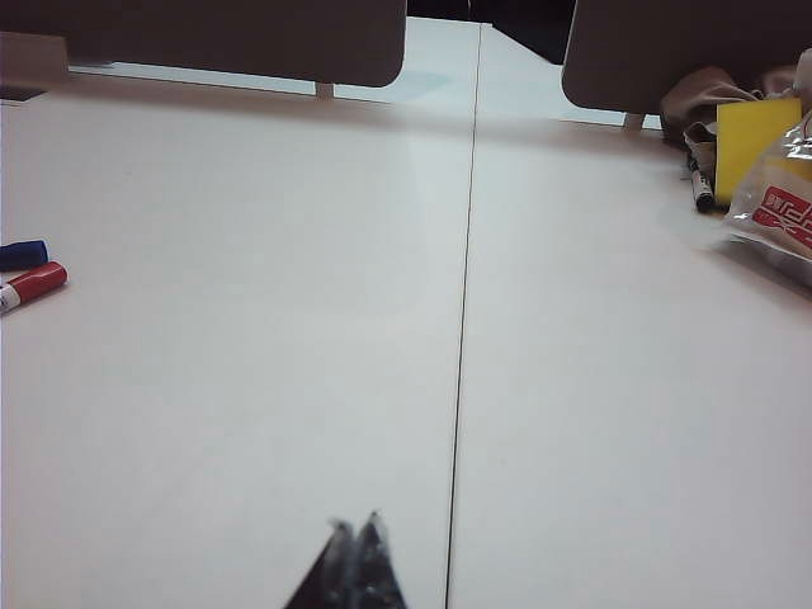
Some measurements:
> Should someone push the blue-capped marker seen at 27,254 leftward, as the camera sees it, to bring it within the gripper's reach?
no
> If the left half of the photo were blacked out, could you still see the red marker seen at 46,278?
no
